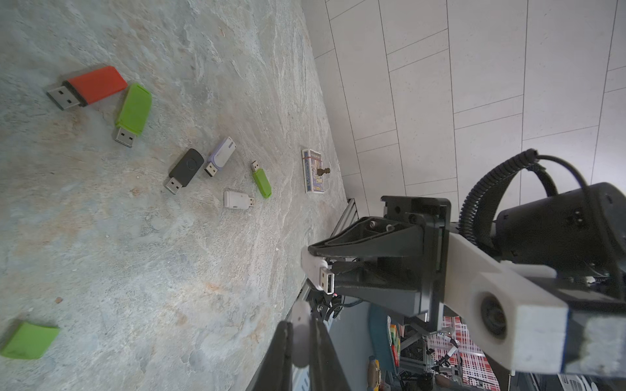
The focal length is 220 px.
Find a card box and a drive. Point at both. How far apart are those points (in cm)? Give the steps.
Card box: at (312, 171), depth ≈ 45.6 cm
Drive: at (320, 274), depth ≈ 14.8 cm
Gap in the image plane ≈ 11.0 cm
Depth gap = 45.6 − 14.8 = 30.8 cm
Straight-line distance = √(gap in the image plane² + depth gap²) = √(11.0² + 30.8²) = 32.7 cm
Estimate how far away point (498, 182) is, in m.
0.152
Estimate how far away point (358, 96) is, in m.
0.608
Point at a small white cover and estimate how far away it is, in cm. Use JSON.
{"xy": [301, 333], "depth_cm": 8.4}
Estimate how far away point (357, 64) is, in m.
0.577
